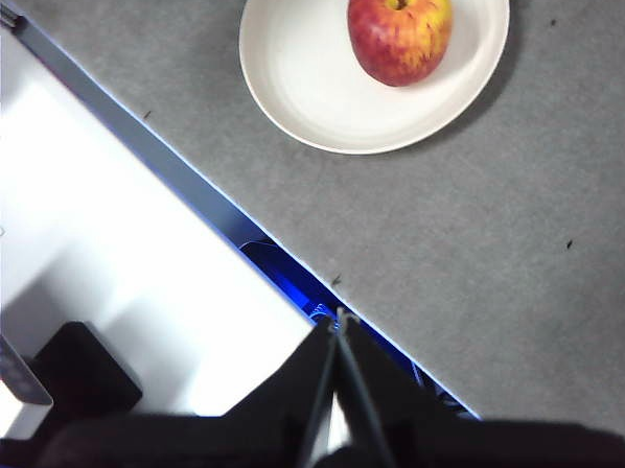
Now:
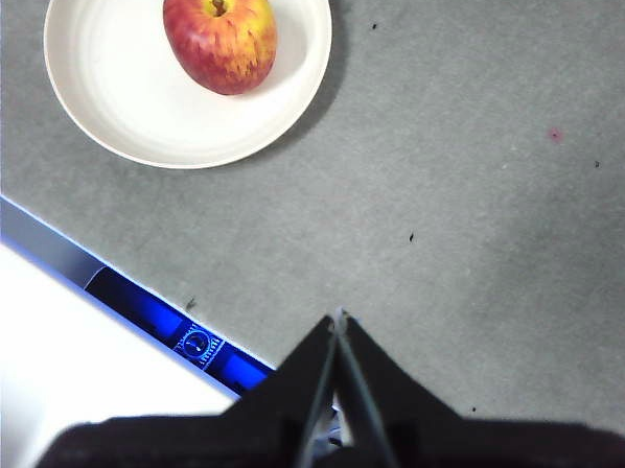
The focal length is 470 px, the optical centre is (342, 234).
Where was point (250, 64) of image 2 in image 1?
[423, 56]
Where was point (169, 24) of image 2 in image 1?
[353, 16]
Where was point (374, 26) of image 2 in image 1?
[553, 22]
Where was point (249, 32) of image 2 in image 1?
[427, 25]
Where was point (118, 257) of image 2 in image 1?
[278, 229]
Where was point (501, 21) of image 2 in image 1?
out of view
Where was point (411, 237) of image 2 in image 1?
[569, 244]
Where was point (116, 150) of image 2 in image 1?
[289, 132]
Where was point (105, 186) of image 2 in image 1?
[274, 164]
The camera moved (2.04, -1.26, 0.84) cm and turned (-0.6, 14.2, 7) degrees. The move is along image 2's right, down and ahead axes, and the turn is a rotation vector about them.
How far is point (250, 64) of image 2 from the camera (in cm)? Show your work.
In image 1: (423, 56)
Lens distortion: small
Corrected for the turn = (423, 56) rotated by (0.6, -14.2, -7) degrees = (283, 50)
Disparity in x = 283 - 250 = 33 px
Pixels from centre = 283 - 342 = -59 px
Depth = (focal length * move right - pixels from centre * move ahead) / disparity = (470 * 2.04 - (-59) * 0.84) / 33 = (958.8 - (-49.56)) / 33 = 1008.36 / 33 = 30.6 cm
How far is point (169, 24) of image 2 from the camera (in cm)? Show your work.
In image 1: (353, 16)
Lens distortion: small
Corrected for the turn = (353, 16) rotated by (0.6, -14.2, -7) degrees = (206, 10)
Disparity in x = 206 - 169 = 37 px
Pixels from centre = 206 - 342 = -136 px
Depth = (focal length * move right - pixels from centre * move ahead) / disparity = (470 * 2.04 - (-136) * 0.84) / 37 = (958.8 - (-114.24)) / 37 = 1073.04 / 37 = 29.0 cm
